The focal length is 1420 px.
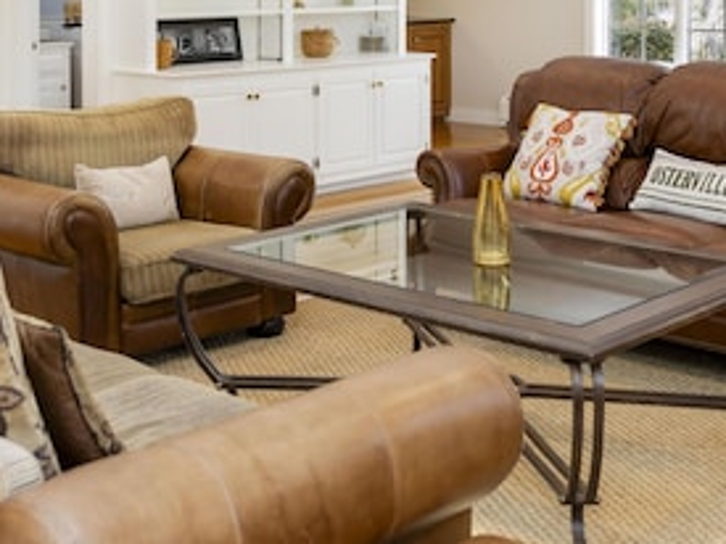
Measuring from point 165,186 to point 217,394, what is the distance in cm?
220

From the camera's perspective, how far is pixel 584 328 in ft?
10.8

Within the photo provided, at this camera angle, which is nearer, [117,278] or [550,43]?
[117,278]

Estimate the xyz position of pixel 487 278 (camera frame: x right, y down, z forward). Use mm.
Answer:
(342, 18, 3889)

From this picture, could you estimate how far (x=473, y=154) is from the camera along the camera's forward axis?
5566 millimetres

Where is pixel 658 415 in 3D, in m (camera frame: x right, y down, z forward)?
(0.91, 0.44, 4.34)

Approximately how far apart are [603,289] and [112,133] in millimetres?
2334

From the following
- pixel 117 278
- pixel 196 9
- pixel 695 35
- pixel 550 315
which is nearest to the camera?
pixel 550 315

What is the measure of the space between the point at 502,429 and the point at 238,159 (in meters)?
3.15

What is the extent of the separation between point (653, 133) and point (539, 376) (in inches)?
47.4

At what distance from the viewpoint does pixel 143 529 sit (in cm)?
182

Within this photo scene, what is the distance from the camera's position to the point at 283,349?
5.11 metres

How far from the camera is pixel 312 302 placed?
19.2 ft

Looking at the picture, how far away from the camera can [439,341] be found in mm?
4476

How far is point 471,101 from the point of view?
11.9 meters

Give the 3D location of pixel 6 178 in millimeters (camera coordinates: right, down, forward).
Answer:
(-1237, -330, 5040)

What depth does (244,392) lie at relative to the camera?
470 cm

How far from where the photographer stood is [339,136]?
339 inches

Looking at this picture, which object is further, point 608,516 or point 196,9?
point 196,9

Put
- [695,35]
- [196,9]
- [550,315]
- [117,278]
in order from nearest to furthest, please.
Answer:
[550,315] → [117,278] → [196,9] → [695,35]

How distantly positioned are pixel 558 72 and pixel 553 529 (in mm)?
2673

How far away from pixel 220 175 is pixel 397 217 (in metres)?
0.88

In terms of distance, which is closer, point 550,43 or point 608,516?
point 608,516
